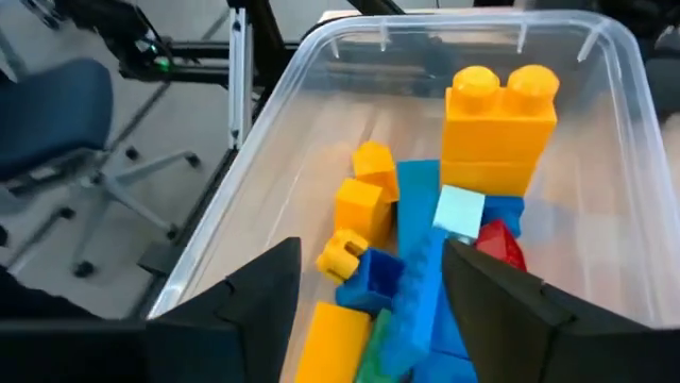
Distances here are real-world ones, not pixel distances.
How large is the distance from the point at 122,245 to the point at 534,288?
1.64 meters

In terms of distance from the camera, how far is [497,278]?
0.253 feet

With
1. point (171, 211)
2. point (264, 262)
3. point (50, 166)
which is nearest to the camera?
point (264, 262)

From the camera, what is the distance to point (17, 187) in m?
1.06

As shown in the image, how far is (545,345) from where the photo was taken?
0.06m

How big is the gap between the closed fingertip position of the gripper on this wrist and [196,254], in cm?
8.7

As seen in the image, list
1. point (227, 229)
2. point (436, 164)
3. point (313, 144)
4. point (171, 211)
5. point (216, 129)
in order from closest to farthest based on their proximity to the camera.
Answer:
point (227, 229)
point (436, 164)
point (313, 144)
point (171, 211)
point (216, 129)

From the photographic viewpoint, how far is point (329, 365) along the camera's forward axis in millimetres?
222

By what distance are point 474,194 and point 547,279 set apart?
8.6cm

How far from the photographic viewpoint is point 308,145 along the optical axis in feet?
1.28

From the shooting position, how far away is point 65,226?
59.78 inches

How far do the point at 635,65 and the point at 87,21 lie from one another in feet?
1.90

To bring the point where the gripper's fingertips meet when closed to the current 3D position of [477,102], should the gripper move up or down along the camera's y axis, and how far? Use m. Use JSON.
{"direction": "up", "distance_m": 0.075}

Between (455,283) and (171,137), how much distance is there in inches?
75.41

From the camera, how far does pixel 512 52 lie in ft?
0.71

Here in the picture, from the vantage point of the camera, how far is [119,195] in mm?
1374

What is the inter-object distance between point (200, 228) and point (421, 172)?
0.19 metres

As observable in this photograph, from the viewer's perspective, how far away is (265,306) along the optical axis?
0.07 m

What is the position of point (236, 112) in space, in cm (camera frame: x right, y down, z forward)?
(-12.1, -9.5, 40.3)

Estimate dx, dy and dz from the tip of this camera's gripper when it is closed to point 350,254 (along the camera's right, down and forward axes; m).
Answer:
(-0.004, 0.023, 0.125)

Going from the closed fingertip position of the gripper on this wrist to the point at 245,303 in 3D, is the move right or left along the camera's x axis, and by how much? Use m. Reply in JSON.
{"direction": "left", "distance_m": 0.028}

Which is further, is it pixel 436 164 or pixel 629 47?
pixel 436 164

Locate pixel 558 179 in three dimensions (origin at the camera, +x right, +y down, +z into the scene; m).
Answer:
(0.195, -0.013, 0.306)

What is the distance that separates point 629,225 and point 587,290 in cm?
15.3

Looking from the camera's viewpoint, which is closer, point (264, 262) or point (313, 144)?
point (264, 262)

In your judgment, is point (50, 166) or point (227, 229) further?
point (50, 166)

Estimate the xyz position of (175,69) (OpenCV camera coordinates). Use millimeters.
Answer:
(-244, -184, 510)
